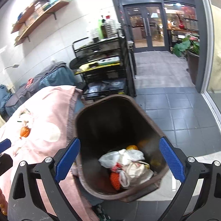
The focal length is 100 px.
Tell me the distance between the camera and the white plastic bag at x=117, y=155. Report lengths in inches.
14.8 in
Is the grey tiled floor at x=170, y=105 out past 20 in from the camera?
yes
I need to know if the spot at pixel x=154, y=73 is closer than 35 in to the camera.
no
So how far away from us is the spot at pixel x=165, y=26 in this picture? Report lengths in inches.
95.8 in
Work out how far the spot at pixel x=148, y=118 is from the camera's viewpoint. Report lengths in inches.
10.2 in
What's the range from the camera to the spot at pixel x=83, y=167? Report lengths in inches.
8.1 in
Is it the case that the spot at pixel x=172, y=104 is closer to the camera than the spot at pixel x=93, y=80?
no
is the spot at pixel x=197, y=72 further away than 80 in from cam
no
